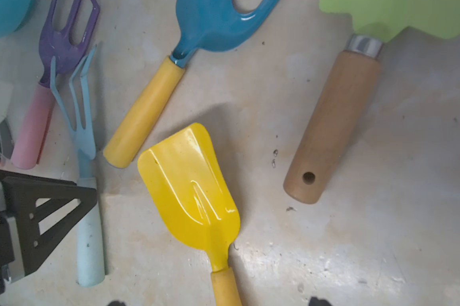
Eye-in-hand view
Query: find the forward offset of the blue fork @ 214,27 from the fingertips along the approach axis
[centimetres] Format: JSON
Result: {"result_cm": 13.9}
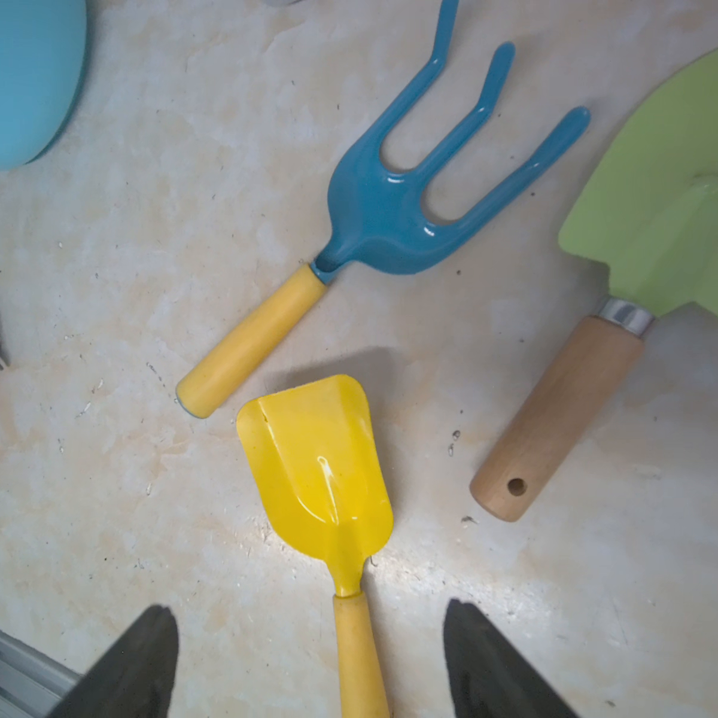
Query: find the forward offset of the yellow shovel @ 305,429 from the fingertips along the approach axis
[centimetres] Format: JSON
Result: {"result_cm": 10.5}
